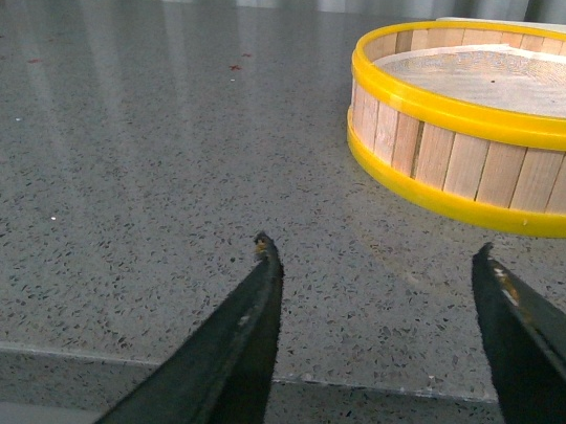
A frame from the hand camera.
The depth at the steamer basket near x=504, y=173 is 20.9 centimetres.
Laterally, the steamer basket near x=504, y=173 lies away from the gripper tips by 7.6 centimetres to the right.
